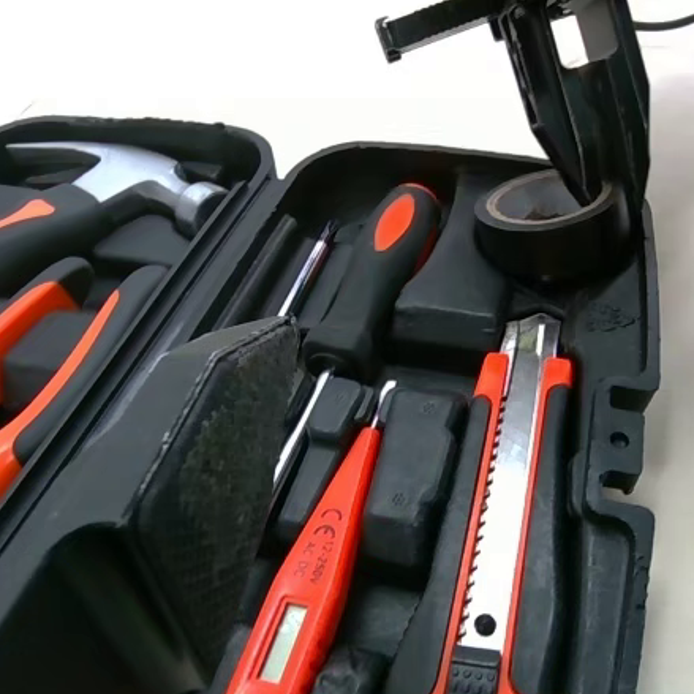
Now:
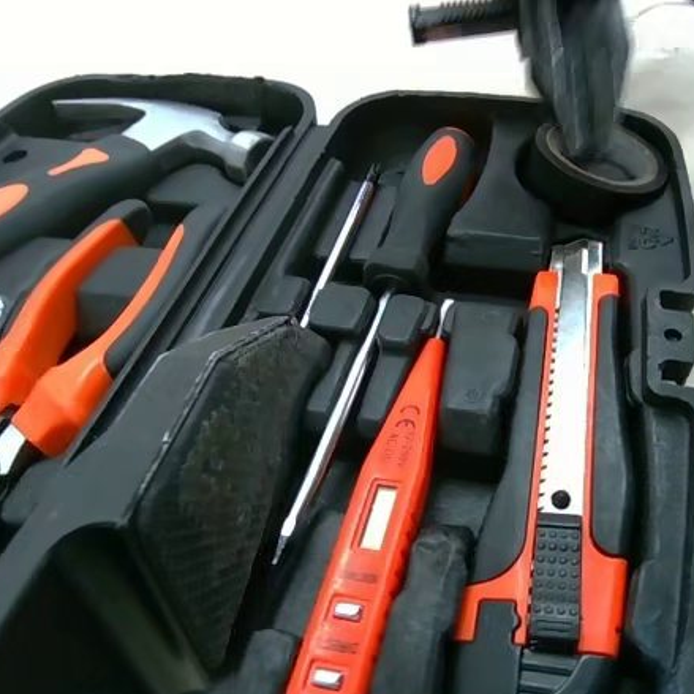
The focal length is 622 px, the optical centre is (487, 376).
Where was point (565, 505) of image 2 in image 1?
[489, 632]
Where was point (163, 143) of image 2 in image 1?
[114, 193]
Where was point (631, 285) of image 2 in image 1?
[584, 373]
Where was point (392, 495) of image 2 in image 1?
[301, 616]
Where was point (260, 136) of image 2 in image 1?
[212, 189]
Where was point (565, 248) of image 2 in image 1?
[520, 325]
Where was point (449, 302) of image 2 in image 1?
[390, 386]
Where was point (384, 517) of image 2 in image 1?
[289, 644]
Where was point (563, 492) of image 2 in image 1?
[488, 617]
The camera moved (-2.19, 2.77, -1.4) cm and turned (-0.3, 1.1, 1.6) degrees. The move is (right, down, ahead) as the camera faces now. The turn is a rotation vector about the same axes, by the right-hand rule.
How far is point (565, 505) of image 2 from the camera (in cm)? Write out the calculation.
Match in image 1: (489, 632)
Lens distortion: small
Corrected for the turn = (489, 632) rotated by (0.3, -1.1, -1.6) degrees = (484, 628)
Shift in y = 628 - 505 = 123 px
Pixels from centre = 628 - 376 = 252 px
Depth = (focal length * move down - pixels from centre * move ahead) / shift = (622 * 2.77 - 252 * (-1.4)) / 123 = (1722.94 - (-352.8)) / 123 = 2075.74 / 123 = 16.9 cm
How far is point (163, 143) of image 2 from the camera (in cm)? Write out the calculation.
Match in image 1: (114, 193)
Lens distortion: small
Corrected for the turn = (114, 193) rotated by (0.3, -1.1, -1.6) degrees = (92, 198)
Shift in x = 92 - 163 = -71 px
Pixels from centre = 92 - 487 = -395 px
Depth = (focal length * move right - pixels from centre * move ahead) / shift = (622 * (-2.19) - (-395) * (-1.4)) / (-71) = (-1362.18 - 553) / (-71) = -1915.18 / (-71) = 27.0 cm
